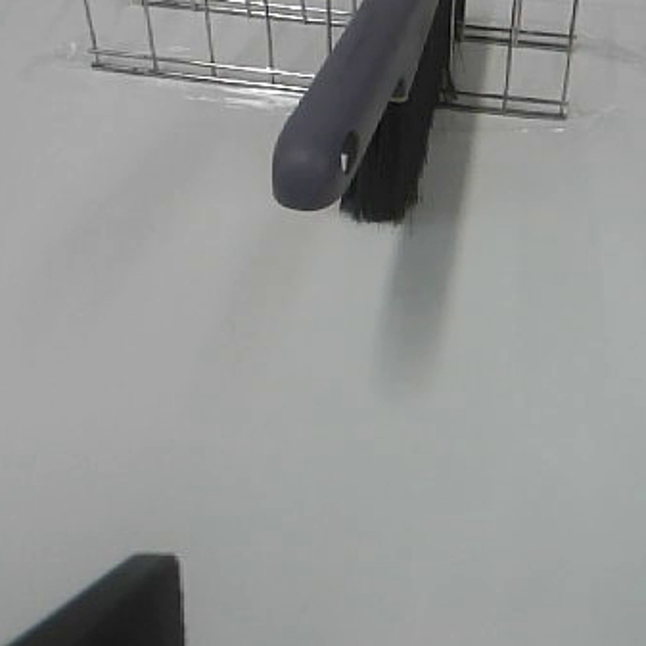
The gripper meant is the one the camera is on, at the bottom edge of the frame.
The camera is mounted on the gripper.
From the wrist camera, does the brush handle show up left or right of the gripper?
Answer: Left
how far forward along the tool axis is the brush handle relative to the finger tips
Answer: 12.7 inches
